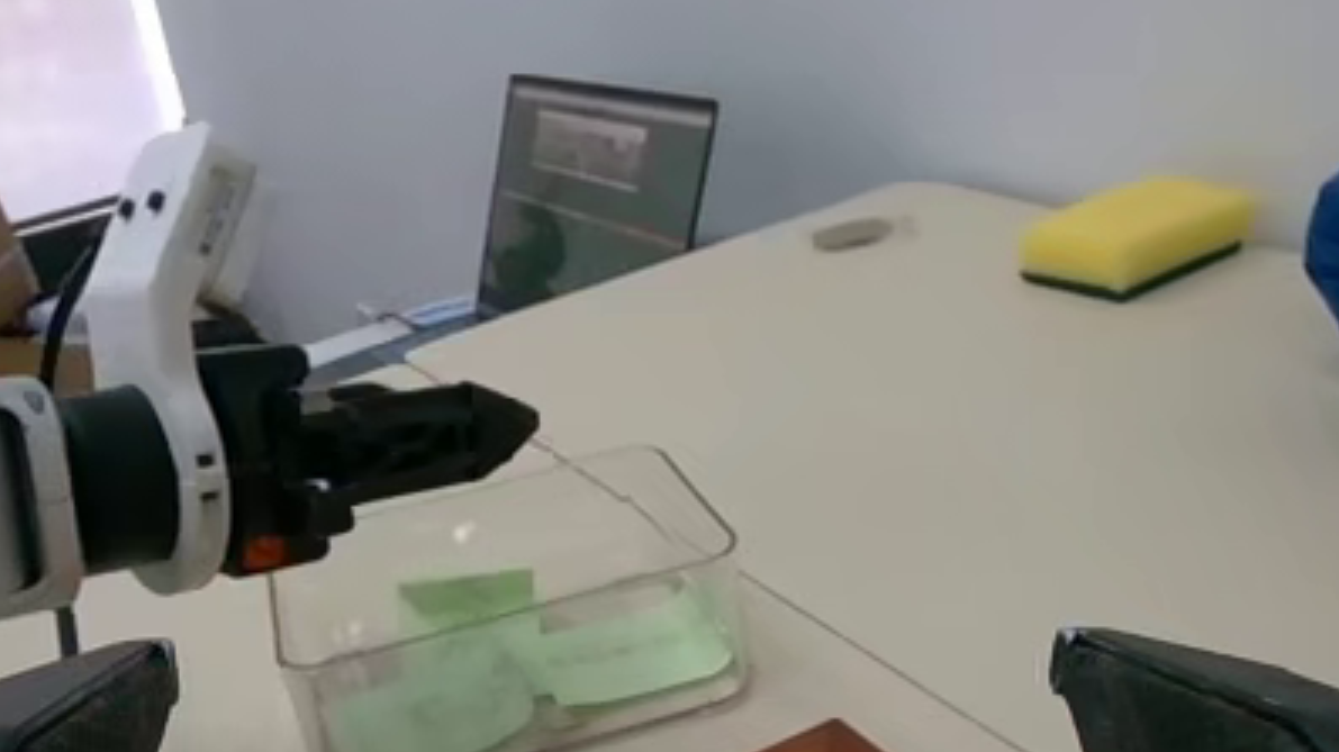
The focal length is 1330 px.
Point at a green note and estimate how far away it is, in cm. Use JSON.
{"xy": [669, 645], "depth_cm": 45.1}
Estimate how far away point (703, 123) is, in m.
1.090
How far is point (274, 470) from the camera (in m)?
0.373
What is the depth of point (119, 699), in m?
0.089
